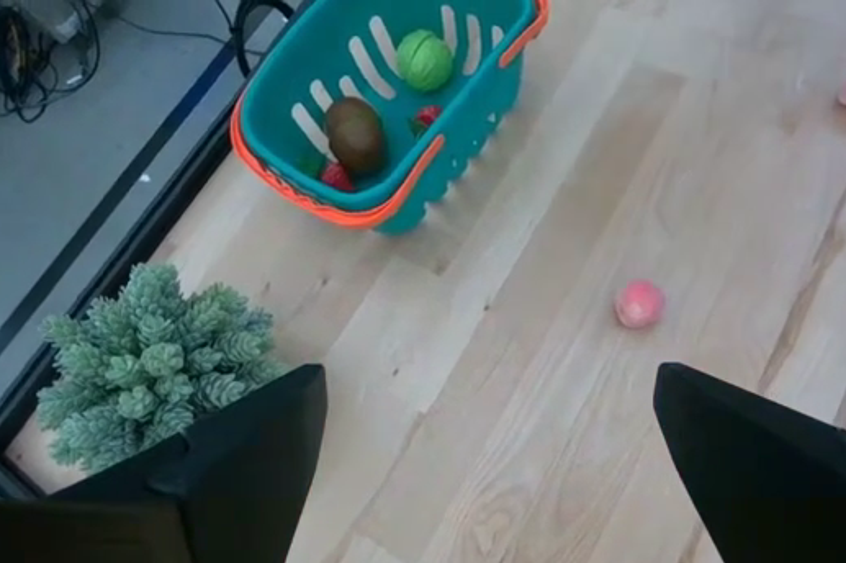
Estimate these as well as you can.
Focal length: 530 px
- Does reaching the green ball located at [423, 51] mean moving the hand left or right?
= left
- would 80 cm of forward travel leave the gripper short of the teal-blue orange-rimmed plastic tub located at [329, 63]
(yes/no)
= no
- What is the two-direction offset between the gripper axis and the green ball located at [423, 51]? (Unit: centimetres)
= 3.2 to the left / 10.0 up
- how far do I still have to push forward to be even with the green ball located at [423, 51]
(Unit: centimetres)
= 39.7
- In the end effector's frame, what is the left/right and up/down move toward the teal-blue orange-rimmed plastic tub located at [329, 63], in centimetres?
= 10.9 to the left / 9.0 up
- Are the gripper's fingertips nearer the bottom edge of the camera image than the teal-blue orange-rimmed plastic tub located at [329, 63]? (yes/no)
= yes
